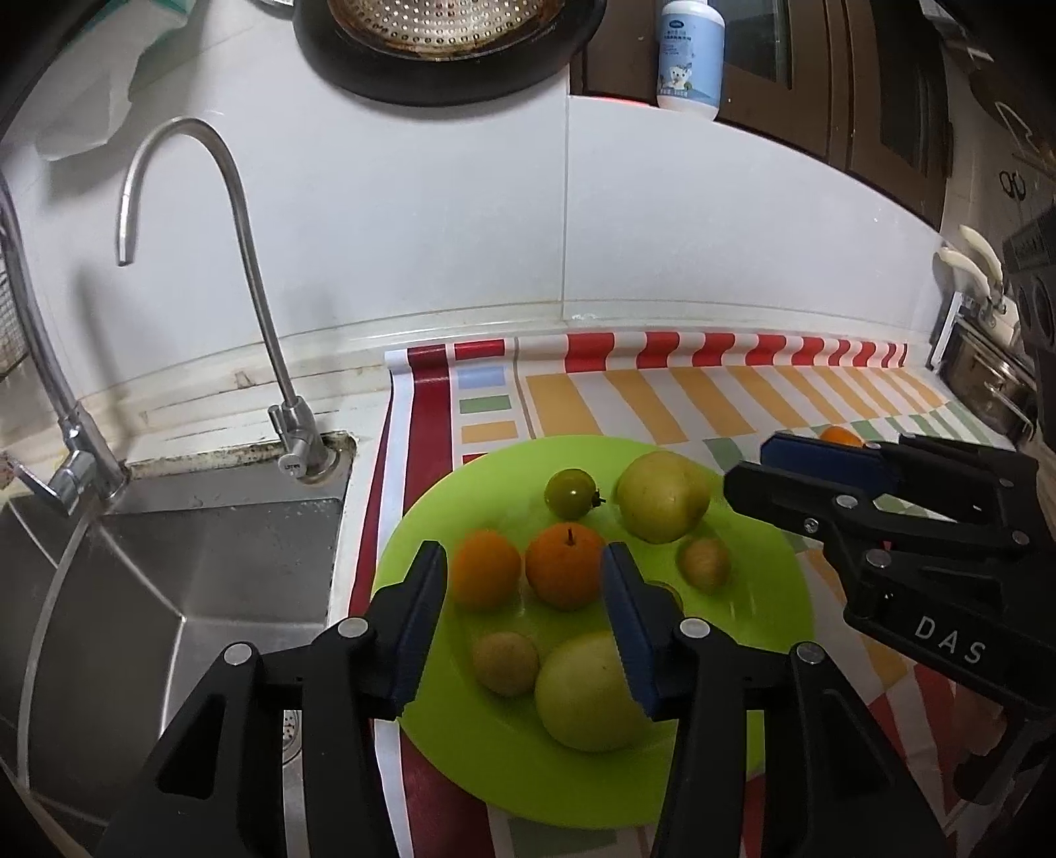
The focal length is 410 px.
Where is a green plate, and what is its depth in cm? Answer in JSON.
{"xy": [489, 743], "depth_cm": 12.5}
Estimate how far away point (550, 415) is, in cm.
31.4
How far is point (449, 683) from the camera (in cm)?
14.6
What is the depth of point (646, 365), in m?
0.371
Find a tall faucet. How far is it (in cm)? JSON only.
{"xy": [305, 460], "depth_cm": 25.5}
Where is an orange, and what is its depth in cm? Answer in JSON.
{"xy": [486, 564], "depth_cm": 17.5}
